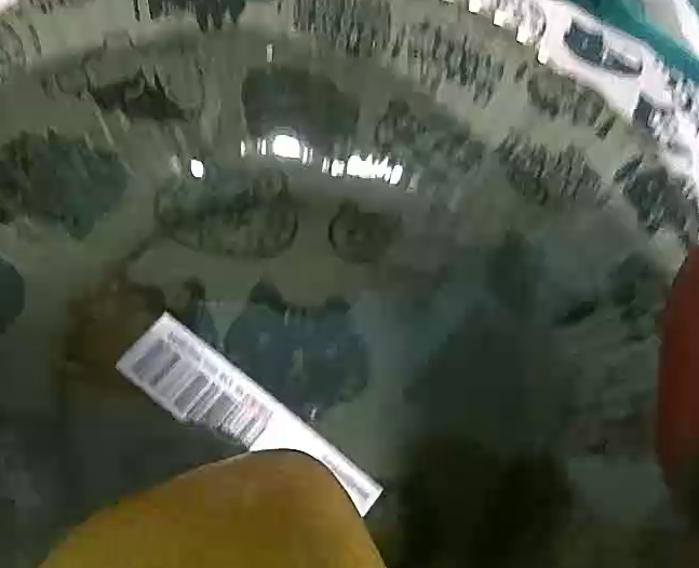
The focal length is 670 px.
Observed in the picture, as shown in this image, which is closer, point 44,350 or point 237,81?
point 44,350

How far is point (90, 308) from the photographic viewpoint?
0.167 m

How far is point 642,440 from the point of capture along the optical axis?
0.195 metres

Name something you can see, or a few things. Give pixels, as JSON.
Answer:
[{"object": "wide green glass bowl", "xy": [34, 166]}]

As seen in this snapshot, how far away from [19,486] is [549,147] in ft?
0.716

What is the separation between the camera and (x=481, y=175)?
0.771 feet

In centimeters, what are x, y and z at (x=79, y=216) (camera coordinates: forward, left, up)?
(17.8, 7.5, 2.1)

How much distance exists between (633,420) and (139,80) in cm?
19.0

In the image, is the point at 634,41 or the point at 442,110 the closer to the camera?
the point at 442,110

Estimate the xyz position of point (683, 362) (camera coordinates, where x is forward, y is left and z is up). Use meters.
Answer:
(0.111, -0.062, -0.011)

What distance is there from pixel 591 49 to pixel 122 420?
0.262 meters

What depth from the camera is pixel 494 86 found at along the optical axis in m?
0.257

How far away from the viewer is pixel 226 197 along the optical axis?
7.83 inches

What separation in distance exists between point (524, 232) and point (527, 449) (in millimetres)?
75

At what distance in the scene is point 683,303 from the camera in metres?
0.116

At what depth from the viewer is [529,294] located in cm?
21.5

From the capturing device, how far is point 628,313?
218mm

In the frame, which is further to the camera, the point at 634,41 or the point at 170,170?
the point at 634,41
